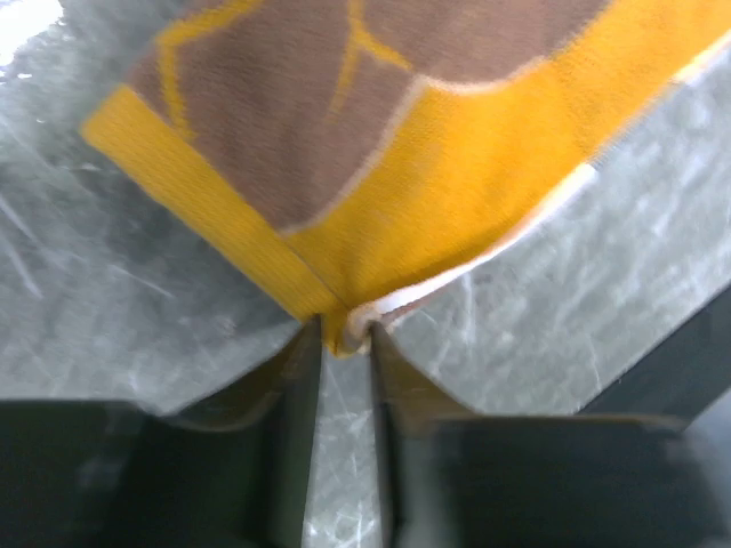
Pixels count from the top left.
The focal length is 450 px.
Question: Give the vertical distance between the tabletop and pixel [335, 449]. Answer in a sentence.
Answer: It's 0.0 in up.

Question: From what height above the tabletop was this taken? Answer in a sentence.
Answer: The camera is at 5.2 in.

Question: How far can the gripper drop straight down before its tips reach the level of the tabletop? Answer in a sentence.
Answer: The tips are 0.6 in up.

